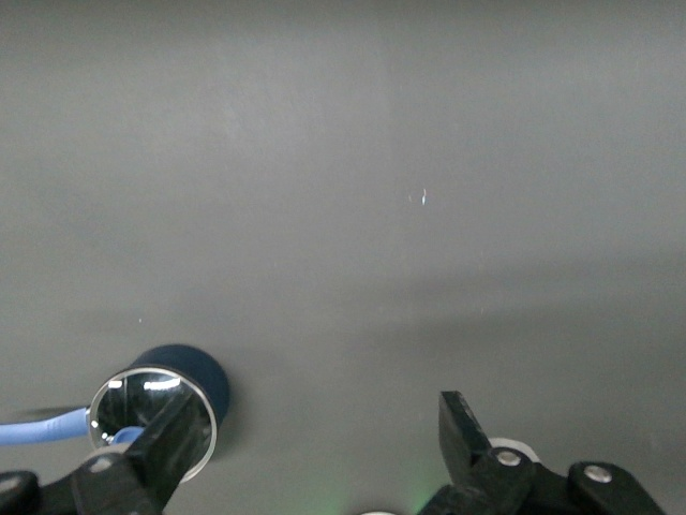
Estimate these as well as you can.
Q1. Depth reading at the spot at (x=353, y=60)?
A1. About 534 mm

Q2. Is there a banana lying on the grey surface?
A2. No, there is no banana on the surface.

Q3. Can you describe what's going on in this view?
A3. A mostly bare grey surface fills the view, with a few tiny bright marks on it. At the lower left is a round, dark blue object with a shiny inside and a light rim, with a blue handle-like piece sticking out to the left. Black gripper fingers with silver screws reach in from the bottom edge.

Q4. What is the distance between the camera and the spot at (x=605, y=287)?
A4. About 596 mm

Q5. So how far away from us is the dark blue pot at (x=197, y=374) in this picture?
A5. About 581 mm

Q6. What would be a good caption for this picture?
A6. Black gripper fingers over a grey surface, with a shiny dark blue vessel at the lower left.

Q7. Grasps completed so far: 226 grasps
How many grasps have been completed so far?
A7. 226 grasps

